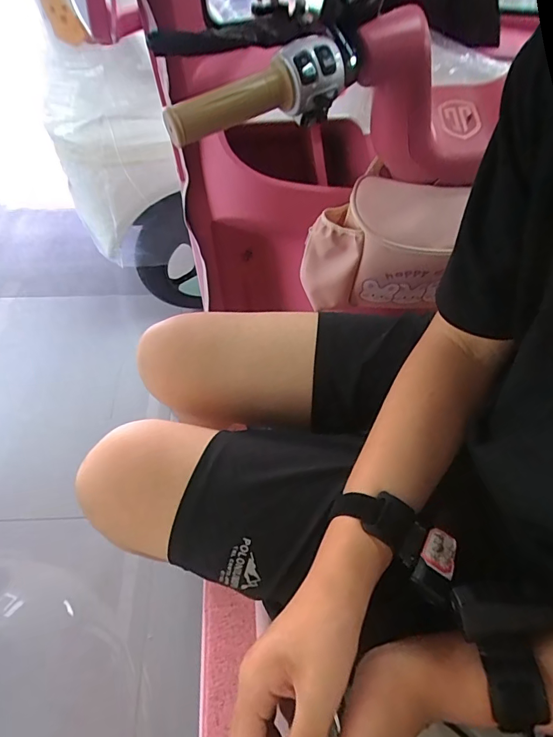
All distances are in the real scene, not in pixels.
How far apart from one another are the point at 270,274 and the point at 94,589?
1498mm

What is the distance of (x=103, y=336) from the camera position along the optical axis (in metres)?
1.429

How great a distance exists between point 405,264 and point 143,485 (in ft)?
1.619

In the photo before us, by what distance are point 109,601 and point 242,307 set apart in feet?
4.757

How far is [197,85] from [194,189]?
0.549 ft

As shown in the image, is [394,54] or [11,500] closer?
[394,54]

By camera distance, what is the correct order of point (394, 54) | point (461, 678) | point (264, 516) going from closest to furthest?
point (461, 678) → point (264, 516) → point (394, 54)

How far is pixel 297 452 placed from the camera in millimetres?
435

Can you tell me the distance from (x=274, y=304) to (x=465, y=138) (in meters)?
0.520

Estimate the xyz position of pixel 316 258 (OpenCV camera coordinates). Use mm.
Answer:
(65, -179, 700)

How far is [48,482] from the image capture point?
123.9 centimetres

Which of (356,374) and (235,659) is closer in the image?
(356,374)

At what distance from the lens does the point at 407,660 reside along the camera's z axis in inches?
12.50

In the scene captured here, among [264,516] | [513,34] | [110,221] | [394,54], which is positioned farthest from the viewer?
[110,221]

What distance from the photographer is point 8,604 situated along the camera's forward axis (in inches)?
59.51

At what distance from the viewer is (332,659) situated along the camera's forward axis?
0.288m

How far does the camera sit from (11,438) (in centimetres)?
124.6

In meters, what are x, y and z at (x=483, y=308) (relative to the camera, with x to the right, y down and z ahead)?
(0.175, -0.051, 0.364)

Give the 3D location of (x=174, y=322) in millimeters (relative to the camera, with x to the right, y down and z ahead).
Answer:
(-117, -53, 498)

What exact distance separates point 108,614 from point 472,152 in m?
1.942

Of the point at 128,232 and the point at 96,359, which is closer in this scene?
the point at 128,232

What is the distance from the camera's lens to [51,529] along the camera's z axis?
1583 millimetres

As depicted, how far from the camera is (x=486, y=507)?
1.194ft
